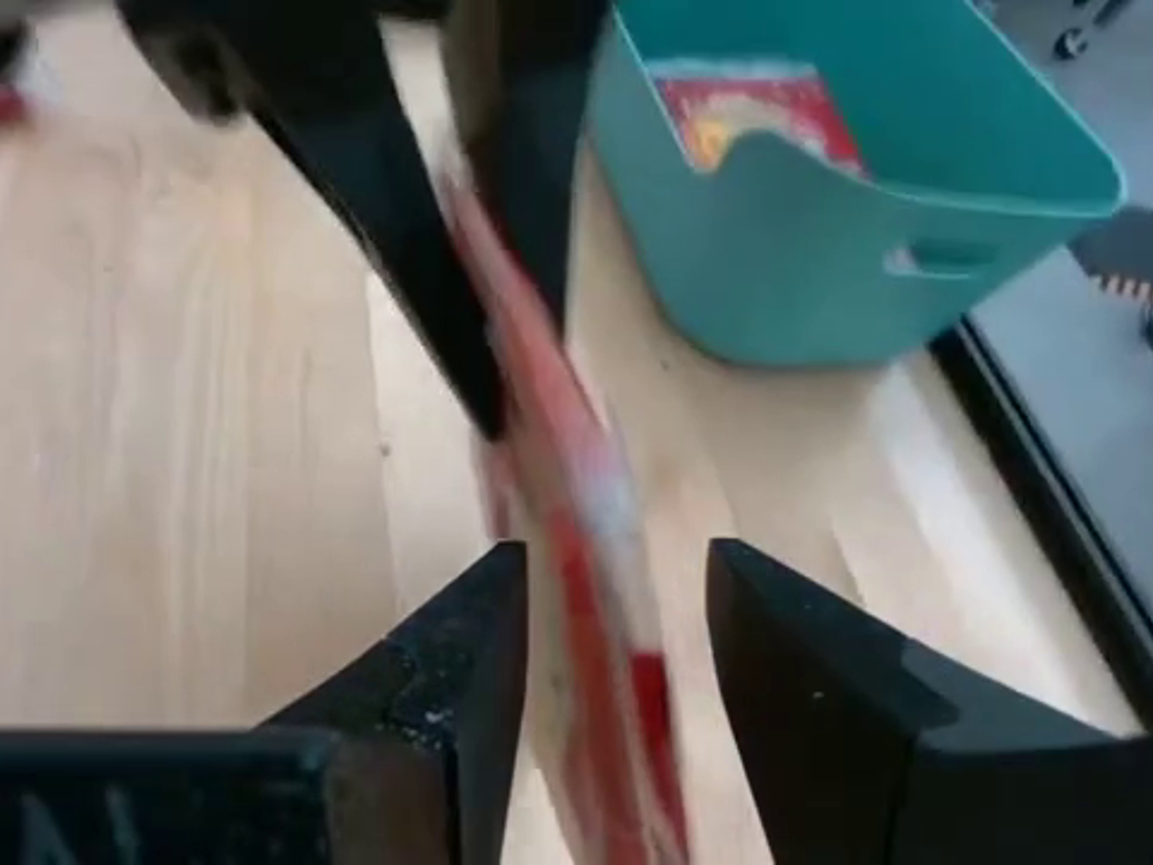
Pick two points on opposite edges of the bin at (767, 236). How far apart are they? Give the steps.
Actual size: about 22.5 cm
Edges: (611, 182), (1122, 182)
Size in pixels = 1122 - 611 = 511 px
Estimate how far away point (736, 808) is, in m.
0.253
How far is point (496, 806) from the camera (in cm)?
7.9
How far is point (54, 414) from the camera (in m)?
0.261
